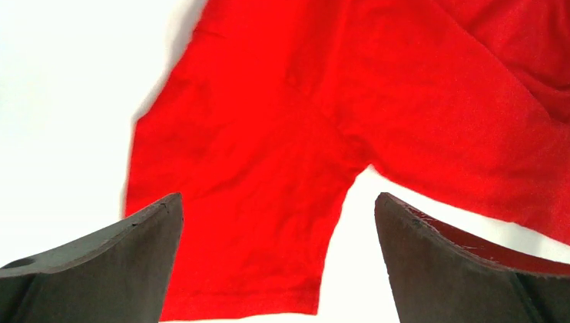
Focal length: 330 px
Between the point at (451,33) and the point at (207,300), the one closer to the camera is the point at (207,300).
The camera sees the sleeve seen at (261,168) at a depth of 10.2 inches.
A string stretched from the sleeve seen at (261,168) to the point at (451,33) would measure 8.5 inches.
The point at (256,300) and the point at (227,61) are 7.5 inches apart.
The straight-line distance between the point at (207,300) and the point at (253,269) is 1.7 inches.
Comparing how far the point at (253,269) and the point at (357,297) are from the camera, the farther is the point at (357,297).
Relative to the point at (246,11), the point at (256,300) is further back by 1.4 inches.
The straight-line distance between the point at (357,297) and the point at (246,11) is 10.5 inches.
